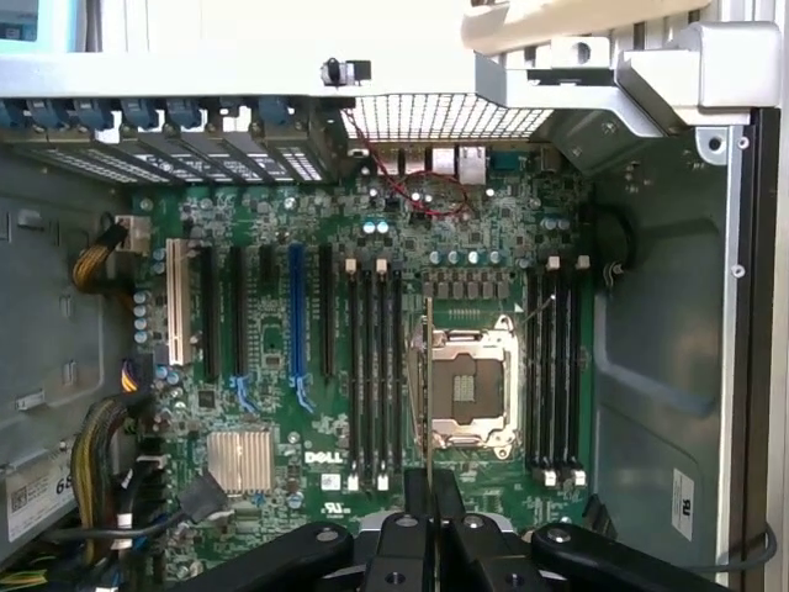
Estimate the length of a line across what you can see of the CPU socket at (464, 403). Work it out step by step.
Physical span ≈ 8.3 cm
Opposite edges: (464, 329), (464, 447)
Span in the image = 447 - 329 = 118 px
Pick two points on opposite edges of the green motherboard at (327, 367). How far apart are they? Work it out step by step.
Physical span ≈ 30.7 cm
Opposite edges: (155, 385), (590, 340)
Span in the image = √((590 - 155)² + (385 - 340)²) = 437 px
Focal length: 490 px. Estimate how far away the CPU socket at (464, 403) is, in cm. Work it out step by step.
Depth = focal length × physical span / span in the image = 490 × 8.3 / 118 = 34.5 cm
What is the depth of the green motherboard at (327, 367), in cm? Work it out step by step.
Depth = focal length × physical span / span in the image = 490 × 30.7 / 437 = 34.4 cm
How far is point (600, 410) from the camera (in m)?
0.335
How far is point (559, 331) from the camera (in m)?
0.340
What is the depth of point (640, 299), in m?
0.285
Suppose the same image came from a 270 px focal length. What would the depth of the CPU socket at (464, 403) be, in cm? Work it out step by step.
Depth = focal length × physical span / span in the image = 270 × 8.3 / 118 = 19.0 cm
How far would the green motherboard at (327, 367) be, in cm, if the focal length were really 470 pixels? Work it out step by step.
Depth = focal length × physical span / span in the image = 470 × 30.7 / 437 = 33.0 cm
